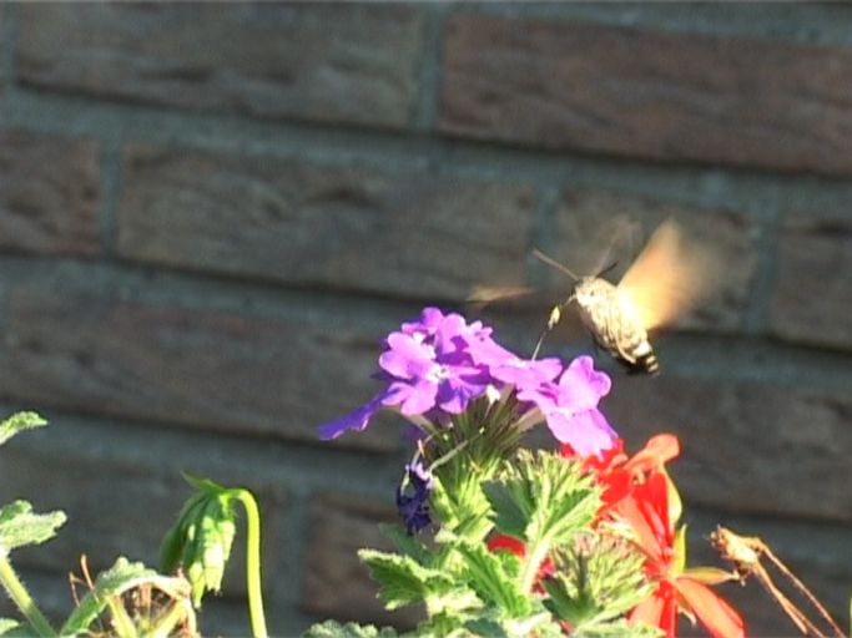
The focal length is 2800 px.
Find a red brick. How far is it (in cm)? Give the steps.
Location: (321, 223)
Opposite edges: (122, 204), (523, 242)
Apparent size = √((523 - 122)² + (242 - 204)²) = 403 px
Physical size ≈ 18.4 cm
Depth = focal length · physical size / apparent size = 2800 · 18.4 / 403 = 127.8 cm
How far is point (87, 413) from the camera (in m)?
1.329
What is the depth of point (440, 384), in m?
0.751
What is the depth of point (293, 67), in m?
1.283
